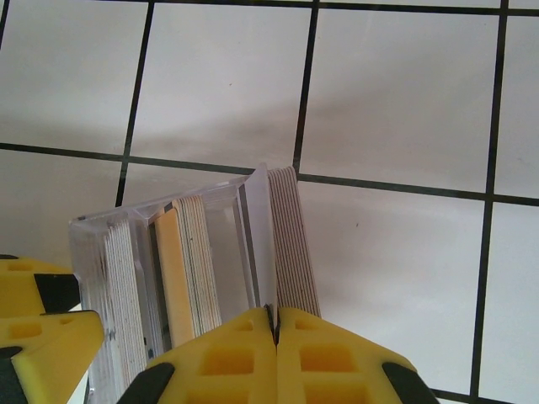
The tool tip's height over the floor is 8.5 cm.
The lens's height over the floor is 18.0 cm.
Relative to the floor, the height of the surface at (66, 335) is 6.4 cm.
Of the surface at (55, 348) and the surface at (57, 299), the surface at (55, 348) is higher.
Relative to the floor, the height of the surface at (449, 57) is 0.0 cm.
